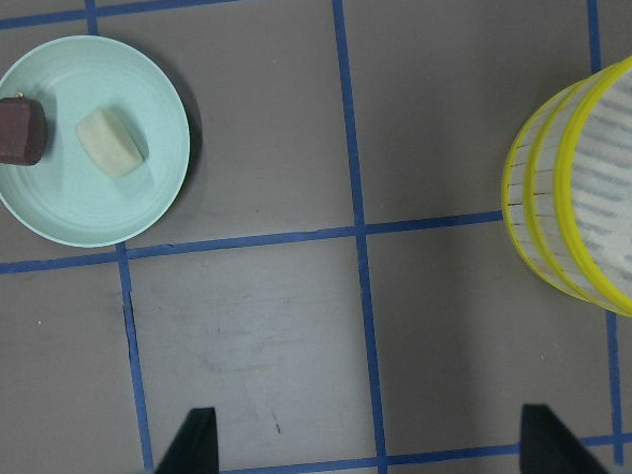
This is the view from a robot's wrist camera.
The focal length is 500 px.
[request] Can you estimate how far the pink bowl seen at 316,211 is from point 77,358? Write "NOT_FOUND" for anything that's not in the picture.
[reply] NOT_FOUND
[request] I need to know which of point 355,55 and point 544,253 is farther from the camera.
[reply] point 355,55
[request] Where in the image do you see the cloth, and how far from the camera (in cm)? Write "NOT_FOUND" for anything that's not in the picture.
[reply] NOT_FOUND
[request] Point 303,209 is how far from the dark reddish-brown bun seen at 18,132? Write "NOT_FOUND" for anything that's not in the picture.
[reply] about 27.0 centimetres
[request] Point to the cream-white bun, then give the depth in cm. Write "NOT_FOUND" for anything that's not in the picture.
[reply] 109,145, 45.9 centimetres
[request] How far back from the lens is the pale green plate seen at 88,212? Write "NOT_FOUND" for anything that's not in the picture.
[reply] about 50.1 centimetres
